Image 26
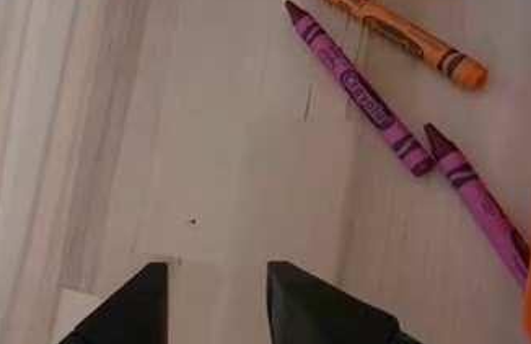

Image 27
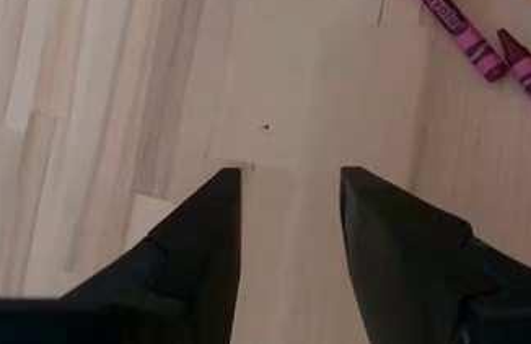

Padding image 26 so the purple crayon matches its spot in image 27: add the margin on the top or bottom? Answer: bottom
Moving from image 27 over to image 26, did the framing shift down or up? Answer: up
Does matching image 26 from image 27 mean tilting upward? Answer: yes
